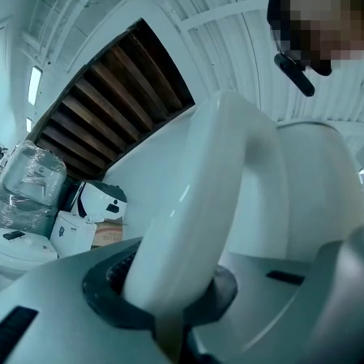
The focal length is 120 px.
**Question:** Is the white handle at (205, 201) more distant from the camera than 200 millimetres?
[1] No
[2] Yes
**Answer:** 1

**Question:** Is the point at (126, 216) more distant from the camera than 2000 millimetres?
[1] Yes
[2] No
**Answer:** 2

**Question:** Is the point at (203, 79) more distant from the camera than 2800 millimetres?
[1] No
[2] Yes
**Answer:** 1

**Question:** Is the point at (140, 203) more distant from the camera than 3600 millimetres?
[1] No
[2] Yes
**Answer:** 1

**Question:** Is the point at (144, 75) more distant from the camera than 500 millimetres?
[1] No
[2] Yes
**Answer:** 2

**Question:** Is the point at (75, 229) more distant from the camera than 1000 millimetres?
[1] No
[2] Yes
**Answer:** 1

